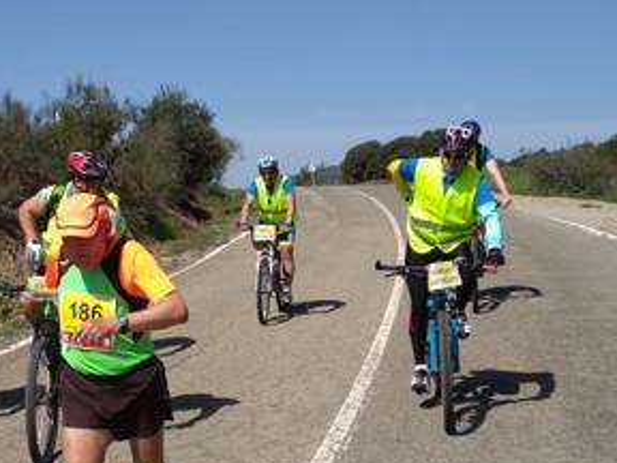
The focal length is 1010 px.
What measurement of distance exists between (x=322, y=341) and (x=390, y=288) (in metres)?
4.00

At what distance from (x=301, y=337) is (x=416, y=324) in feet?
11.0

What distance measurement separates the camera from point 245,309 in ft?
44.5

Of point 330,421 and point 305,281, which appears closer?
point 330,421

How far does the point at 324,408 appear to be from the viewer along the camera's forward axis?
793cm

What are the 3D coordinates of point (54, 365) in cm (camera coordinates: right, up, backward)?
(-183, -97, -710)

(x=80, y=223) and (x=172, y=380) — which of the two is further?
(x=172, y=380)

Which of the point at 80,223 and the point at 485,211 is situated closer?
the point at 80,223

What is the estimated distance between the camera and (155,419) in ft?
14.2

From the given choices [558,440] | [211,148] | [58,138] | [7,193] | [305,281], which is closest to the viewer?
[558,440]

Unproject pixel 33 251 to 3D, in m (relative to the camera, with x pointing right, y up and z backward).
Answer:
(-2.00, -0.14, -7.16)

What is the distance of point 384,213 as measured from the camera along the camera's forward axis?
34416mm

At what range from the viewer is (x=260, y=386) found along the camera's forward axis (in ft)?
28.9

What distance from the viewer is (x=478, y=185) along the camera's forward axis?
7899mm

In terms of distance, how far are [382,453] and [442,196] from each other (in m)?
2.16

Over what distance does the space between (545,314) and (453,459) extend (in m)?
5.79

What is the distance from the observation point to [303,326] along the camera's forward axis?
39.0 ft

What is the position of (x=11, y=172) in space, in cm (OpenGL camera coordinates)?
(-621, 126, -2066)

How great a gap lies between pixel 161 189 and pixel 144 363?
98.6 feet

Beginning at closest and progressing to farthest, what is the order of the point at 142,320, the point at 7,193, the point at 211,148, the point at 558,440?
the point at 142,320
the point at 558,440
the point at 7,193
the point at 211,148

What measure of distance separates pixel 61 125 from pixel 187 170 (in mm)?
17131

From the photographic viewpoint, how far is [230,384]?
29.3 feet

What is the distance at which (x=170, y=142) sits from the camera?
38.2 metres
